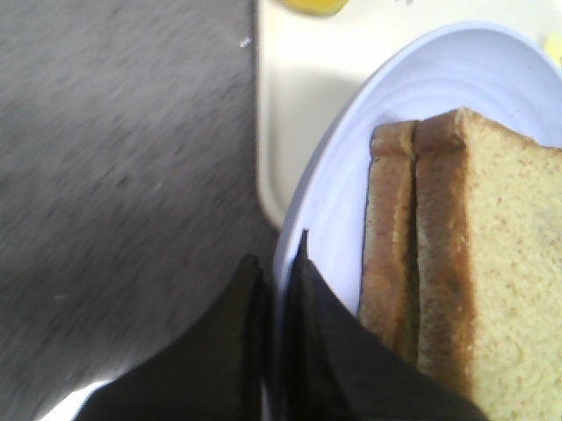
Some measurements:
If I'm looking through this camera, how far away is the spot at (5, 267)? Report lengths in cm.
18.9 cm
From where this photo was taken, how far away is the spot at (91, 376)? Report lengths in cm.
19.5 cm
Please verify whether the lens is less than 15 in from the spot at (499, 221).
yep
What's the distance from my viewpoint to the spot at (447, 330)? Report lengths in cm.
14.5 cm
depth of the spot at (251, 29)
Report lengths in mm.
276 mm
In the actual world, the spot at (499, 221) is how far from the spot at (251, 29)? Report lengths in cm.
19.2 cm
